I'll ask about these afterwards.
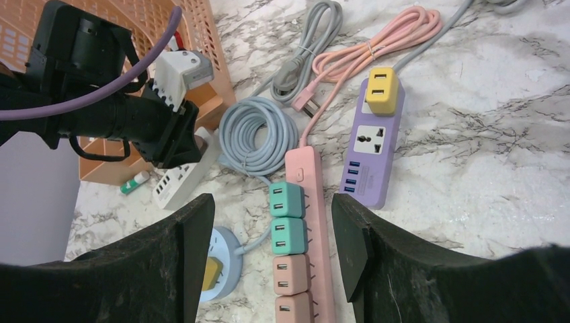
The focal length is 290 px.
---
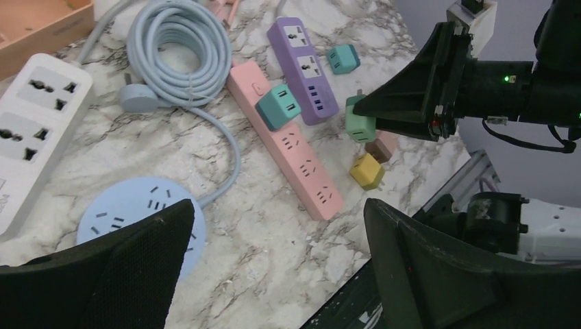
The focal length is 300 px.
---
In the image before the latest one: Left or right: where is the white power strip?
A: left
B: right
A
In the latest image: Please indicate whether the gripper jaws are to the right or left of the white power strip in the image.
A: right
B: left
A
